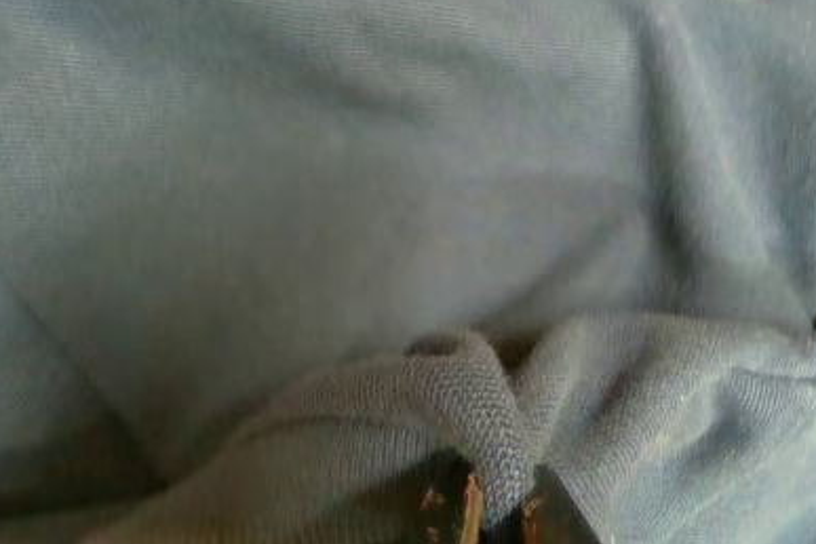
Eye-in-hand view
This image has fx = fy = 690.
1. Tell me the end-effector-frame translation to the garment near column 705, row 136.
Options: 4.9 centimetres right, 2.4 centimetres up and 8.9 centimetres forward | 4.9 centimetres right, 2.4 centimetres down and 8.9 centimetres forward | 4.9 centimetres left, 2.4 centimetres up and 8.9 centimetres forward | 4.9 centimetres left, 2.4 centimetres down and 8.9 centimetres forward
4.9 centimetres right, 2.4 centimetres up and 8.9 centimetres forward
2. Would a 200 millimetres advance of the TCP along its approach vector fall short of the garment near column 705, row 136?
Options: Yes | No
No
